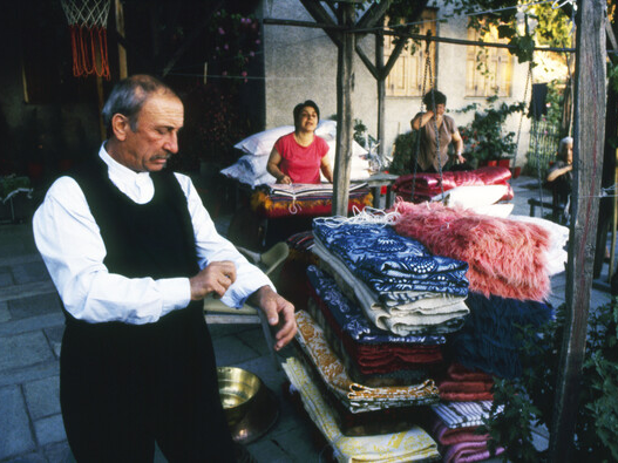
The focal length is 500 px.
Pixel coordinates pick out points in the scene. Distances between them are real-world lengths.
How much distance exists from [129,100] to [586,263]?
1559mm

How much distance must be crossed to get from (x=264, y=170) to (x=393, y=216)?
3980 millimetres

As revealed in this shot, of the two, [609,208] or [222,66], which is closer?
[609,208]

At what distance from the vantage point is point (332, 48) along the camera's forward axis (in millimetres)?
9367

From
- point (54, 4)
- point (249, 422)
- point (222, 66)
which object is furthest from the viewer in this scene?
point (222, 66)

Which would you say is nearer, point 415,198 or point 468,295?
point 468,295

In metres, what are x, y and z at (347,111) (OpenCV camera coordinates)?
(0.31, -0.97, 4.07)

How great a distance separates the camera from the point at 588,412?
1.76m

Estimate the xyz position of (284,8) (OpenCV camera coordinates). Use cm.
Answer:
(-42, -379, 859)

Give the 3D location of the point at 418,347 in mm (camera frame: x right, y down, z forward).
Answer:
(522, 555, 2415)

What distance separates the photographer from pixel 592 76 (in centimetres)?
154

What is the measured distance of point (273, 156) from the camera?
538cm

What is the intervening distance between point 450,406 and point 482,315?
0.49 m

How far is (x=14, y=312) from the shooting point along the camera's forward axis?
456 centimetres

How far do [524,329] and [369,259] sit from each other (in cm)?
73

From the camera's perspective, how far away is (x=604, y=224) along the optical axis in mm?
5270

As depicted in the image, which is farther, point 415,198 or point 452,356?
point 415,198

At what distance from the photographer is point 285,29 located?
8.78 meters

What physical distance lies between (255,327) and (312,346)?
163 centimetres

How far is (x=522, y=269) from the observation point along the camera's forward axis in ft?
8.10

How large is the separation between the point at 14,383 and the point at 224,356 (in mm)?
1399

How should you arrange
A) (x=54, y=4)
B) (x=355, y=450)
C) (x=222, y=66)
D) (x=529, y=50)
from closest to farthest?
(x=355, y=450), (x=529, y=50), (x=54, y=4), (x=222, y=66)

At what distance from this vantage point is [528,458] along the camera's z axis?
1.81 meters
